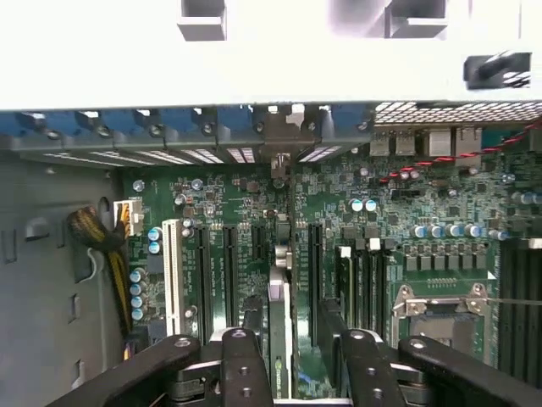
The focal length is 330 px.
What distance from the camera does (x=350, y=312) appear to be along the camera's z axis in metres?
0.23

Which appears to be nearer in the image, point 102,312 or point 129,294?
point 102,312

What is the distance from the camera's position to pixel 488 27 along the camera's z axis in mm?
259

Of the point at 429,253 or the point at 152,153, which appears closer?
the point at 152,153

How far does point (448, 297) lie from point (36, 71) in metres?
0.27

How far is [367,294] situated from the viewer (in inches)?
9.60

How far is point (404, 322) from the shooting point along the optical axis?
0.25 metres

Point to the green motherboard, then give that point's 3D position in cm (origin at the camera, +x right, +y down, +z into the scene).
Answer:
(423,204), at (11.3, -0.2, 24.5)

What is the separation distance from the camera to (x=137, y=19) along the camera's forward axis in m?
0.25

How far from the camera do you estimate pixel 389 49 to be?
0.09 meters

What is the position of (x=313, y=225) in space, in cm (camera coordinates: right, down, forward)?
(3.1, 1.2, 23.5)

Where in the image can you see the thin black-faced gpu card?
(279, 331)

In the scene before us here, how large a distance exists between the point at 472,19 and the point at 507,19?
0.092ft

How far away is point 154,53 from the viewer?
0.09 metres

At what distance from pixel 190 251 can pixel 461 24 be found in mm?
272

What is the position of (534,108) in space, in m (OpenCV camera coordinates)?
(0.138, -0.051, 0.171)

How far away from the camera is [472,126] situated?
211 millimetres

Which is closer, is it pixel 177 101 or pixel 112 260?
pixel 177 101

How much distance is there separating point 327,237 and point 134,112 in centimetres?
16.4
